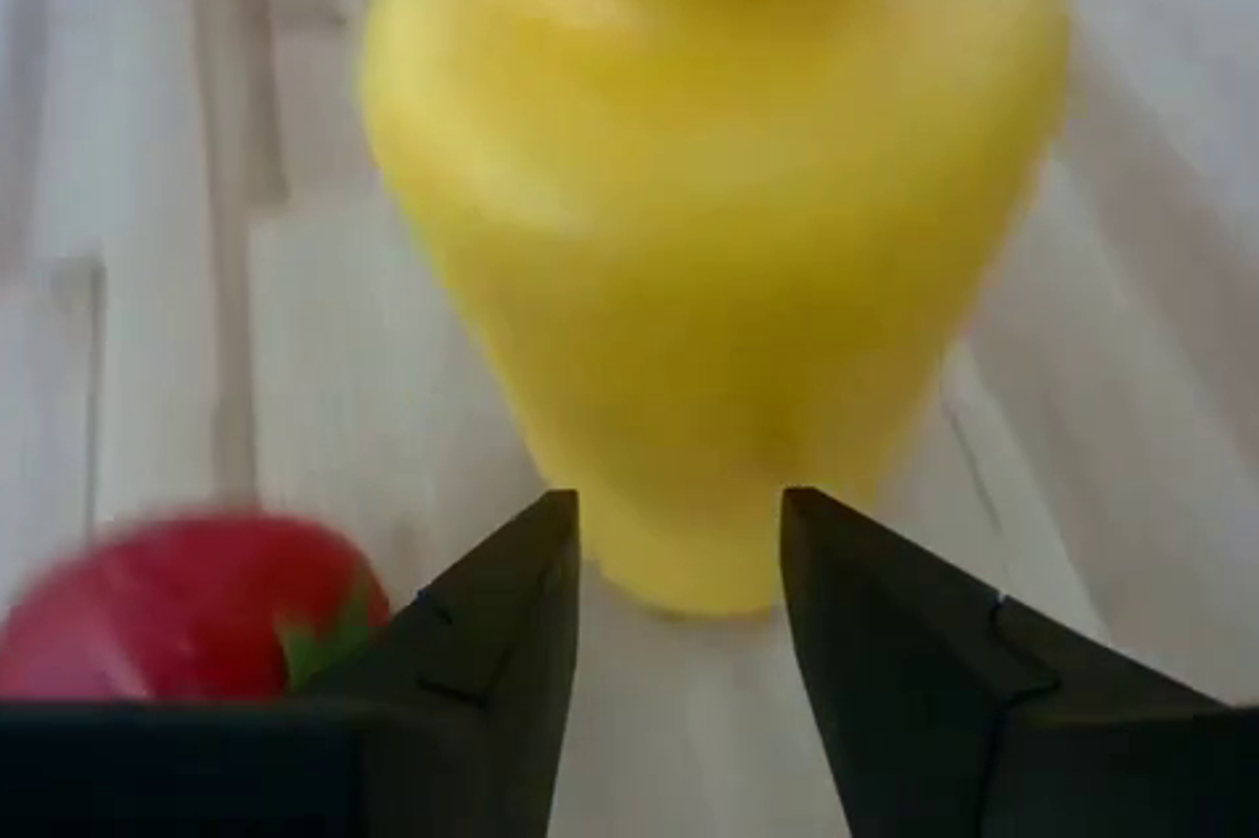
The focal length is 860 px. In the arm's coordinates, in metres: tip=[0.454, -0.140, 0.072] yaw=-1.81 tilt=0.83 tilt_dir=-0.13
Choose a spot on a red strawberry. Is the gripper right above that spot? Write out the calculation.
Red strawberry: pixel (178, 614)
Where the gripper would land: (702, 635)
Error right in the picture ≈ -0.086 m
Error up in the picture ≈ -0.005 m, ignoring height (the point only appears above the landing spot because of the viewpoint)
Picture right, in the arm's axes = (cos(yaw), sin(yaw)) = (cos(-1.81), sin(-1.81)) = (-0.237, -0.972)
Picture up, in the arm's axes = (-sin(yaw), cos(yaw)) = (0.972, -0.237)
Move = error right * picture right + error up * picture up = -0.086 * (-0.237, -0.972) + (-0.005) * (0.972, -0.237) = (0.016, 0.085) m
New position = tip + move = (0.454, -0.140) + (0.016, 0.085) = (0.470, -0.055) m
Distance to move = sqrt(0.016^2 + 0.085^2) = 0.086 m
Lined up (within 0.02 m)? 0.086 >= 0.02, so no
